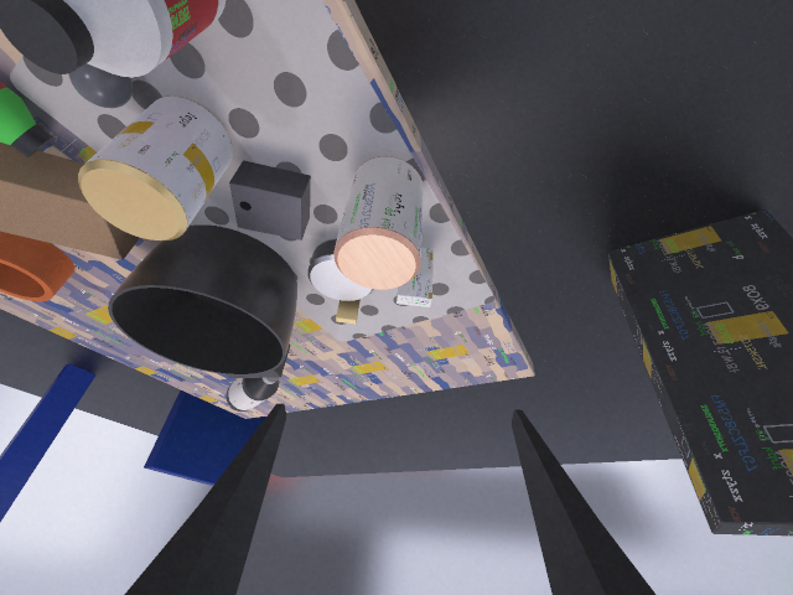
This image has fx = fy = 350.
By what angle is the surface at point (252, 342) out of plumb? 5 deg.
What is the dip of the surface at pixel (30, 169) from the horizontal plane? 90 deg.
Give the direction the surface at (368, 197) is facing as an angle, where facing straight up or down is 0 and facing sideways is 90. 90 deg.
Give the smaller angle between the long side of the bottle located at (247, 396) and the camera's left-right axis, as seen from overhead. 50 deg.
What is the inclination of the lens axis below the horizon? 38 deg.
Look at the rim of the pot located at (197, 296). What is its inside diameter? 19.3cm.
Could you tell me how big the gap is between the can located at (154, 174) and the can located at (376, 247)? 11.7cm.
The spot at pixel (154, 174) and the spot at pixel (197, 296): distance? 31.9cm.
